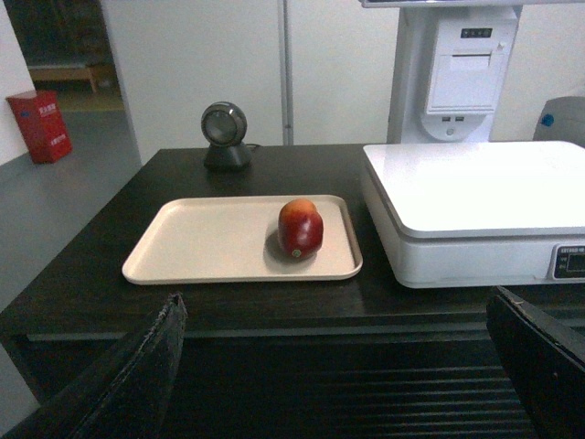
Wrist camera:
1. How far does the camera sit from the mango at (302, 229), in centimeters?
45.5 cm
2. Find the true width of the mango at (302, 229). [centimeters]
5.7 cm
